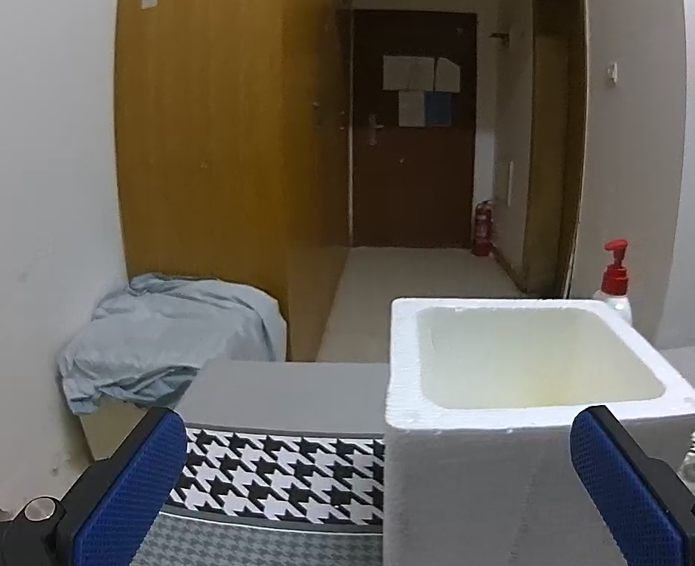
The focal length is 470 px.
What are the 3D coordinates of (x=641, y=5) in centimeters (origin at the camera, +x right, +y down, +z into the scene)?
(107.7, -103.5, 124.4)

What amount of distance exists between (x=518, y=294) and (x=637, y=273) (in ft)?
4.70

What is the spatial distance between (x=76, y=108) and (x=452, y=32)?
3236 mm

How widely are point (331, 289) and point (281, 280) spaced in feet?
3.87

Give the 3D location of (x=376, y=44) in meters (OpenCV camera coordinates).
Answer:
(0.224, -1.985, 3.523)

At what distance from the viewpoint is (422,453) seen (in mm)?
209

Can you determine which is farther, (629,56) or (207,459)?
(629,56)

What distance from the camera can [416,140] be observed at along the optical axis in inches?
147.92

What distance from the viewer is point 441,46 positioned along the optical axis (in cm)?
347.2

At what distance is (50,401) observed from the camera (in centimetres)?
108.0

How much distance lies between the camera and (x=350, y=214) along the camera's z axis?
13.101ft

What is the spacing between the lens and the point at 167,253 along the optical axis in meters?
1.51

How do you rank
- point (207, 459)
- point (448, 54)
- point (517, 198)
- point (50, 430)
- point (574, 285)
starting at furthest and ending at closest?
point (448, 54) > point (517, 198) > point (574, 285) > point (50, 430) > point (207, 459)

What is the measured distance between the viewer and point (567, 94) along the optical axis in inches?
93.33

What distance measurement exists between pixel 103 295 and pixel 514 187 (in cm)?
272.8

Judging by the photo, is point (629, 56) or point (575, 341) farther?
point (629, 56)

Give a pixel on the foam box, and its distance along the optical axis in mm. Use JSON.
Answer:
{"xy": [525, 474], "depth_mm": 208}

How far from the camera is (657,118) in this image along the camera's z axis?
4.184ft
